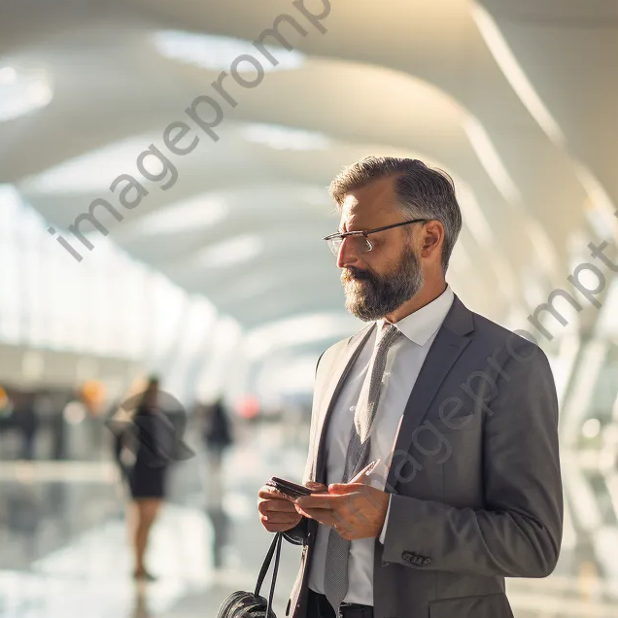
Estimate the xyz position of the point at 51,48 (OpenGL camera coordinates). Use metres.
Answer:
(-6.54, 6.63, -29.18)

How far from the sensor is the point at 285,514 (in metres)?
2.60

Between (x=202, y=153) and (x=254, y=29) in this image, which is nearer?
(x=254, y=29)

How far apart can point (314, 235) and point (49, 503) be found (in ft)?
173

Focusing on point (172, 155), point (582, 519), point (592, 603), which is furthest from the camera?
point (172, 155)

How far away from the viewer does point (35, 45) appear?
87.2 ft

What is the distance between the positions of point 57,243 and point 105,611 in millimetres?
44978

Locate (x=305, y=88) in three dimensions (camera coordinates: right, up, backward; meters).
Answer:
(-0.11, 6.49, -34.18)

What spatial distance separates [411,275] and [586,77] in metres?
20.0

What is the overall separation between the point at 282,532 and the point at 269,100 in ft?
107

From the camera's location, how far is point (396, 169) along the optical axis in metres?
2.69

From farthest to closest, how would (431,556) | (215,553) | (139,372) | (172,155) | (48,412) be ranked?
(139,372) > (172,155) > (48,412) > (215,553) > (431,556)

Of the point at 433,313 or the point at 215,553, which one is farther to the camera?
the point at 215,553

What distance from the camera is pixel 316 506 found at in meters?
2.41

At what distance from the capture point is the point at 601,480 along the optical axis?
27.3 m

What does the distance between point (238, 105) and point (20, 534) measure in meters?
22.6

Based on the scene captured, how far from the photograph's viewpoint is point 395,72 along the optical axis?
1046 inches

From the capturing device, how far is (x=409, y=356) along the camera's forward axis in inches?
107

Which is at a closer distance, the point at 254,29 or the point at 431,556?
the point at 431,556

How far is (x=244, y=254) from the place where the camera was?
78204 millimetres

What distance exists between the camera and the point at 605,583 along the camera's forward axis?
36.0ft

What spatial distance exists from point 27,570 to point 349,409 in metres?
9.48

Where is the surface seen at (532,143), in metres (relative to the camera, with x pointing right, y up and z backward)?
(5.86, 4.35, -30.63)
